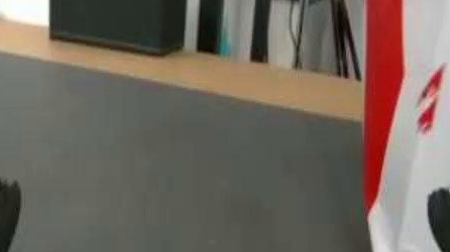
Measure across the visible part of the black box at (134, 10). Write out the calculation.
Actual span ≈ 22.4 cm
Opposite edges: (49, 0), (185, 16)
Span in the image = √((185 − 49)² + (16 − 0)²) = 137 px
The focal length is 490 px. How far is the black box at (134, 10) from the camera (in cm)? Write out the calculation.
Depth = focal length × actual span / span in the image = 490 × 22.4 / 137 = 80.1 cm
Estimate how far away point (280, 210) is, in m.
0.363
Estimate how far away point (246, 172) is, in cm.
41.5
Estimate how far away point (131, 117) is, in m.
0.515
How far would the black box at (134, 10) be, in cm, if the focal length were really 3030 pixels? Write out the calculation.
Depth = focal length × actual span / span in the image = 3030 × 22.4 / 137 = 495.4 cm
